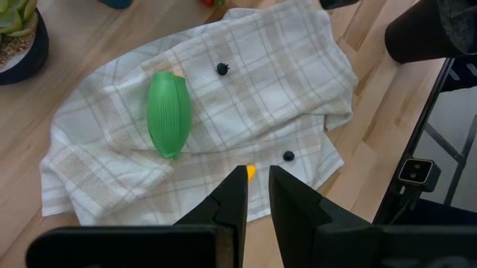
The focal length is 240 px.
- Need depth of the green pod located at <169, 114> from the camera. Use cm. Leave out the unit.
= 23.9
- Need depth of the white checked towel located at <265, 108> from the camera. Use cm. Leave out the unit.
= 32.6
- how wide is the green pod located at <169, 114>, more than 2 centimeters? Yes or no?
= yes
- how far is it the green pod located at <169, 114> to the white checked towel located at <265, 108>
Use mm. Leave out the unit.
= 137
